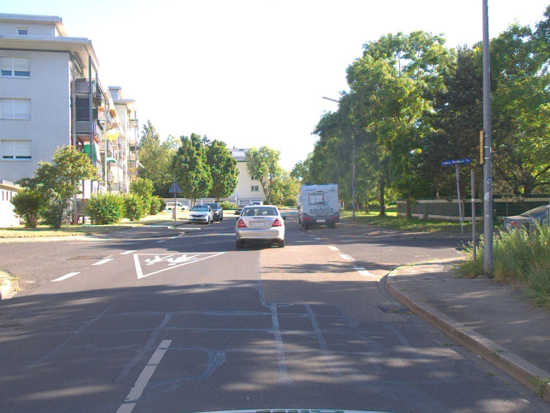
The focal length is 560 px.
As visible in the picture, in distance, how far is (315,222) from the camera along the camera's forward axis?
112 feet

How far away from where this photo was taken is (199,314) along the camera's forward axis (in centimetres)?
789

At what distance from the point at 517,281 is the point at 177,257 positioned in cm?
985

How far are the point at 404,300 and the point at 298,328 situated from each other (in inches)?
116

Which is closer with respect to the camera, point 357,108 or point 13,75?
point 357,108

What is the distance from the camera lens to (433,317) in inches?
312

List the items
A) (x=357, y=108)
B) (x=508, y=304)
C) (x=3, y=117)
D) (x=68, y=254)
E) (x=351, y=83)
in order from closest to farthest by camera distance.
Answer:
(x=508, y=304), (x=68, y=254), (x=351, y=83), (x=357, y=108), (x=3, y=117)

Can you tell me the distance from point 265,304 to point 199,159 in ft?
213

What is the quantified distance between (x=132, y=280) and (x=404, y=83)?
917 inches

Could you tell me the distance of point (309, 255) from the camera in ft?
53.5

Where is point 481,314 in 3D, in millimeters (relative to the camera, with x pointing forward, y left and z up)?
(7719, -2860, -1423)

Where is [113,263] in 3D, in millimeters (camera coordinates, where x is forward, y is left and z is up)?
(15322, 4455, -1489)

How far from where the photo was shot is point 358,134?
3584cm

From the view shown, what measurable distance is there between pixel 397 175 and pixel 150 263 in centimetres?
2014

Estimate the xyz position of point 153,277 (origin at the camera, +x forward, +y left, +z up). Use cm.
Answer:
(1198, 263, -146)

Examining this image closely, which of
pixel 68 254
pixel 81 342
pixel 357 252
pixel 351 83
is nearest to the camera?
pixel 81 342

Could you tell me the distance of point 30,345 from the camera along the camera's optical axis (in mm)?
6519

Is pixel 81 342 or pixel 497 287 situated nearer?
pixel 81 342

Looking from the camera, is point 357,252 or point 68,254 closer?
point 357,252

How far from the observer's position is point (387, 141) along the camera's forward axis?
117 feet

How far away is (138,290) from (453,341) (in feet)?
18.9

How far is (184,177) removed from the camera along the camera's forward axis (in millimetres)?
71676

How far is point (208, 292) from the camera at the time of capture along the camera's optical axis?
9734 millimetres
